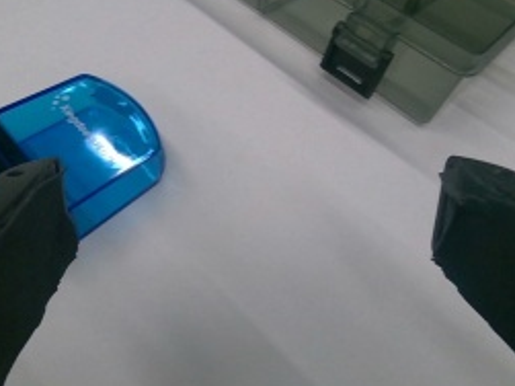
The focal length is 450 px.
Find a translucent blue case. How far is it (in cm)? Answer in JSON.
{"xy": [78, 124], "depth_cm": 15.5}
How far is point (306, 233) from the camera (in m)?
0.159
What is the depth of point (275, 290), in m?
0.145
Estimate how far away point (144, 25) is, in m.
0.217
